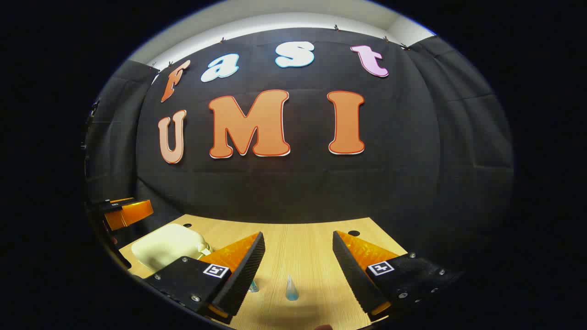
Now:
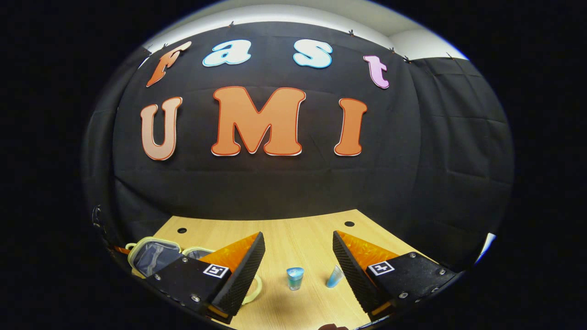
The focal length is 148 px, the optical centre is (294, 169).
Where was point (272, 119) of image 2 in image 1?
[258, 122]
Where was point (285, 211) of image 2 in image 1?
[282, 215]
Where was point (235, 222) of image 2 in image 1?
[235, 223]
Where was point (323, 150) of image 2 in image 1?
[315, 148]
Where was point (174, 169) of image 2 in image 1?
[184, 171]
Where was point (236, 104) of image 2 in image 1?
[227, 111]
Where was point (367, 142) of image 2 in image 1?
[370, 138]
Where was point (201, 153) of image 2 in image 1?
[202, 156]
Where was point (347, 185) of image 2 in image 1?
[352, 188]
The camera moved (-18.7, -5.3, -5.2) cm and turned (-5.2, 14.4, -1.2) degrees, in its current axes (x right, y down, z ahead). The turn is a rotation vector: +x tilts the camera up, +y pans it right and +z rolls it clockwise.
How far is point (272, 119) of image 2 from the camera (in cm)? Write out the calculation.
In image 1: (258, 122)
Lens distortion: too large to triangulate
Depth by eye ≈ 54.0 cm
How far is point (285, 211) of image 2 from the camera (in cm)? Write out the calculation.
In image 1: (282, 215)
Lens distortion: too large to triangulate
Depth by eye ≈ 72.5 cm
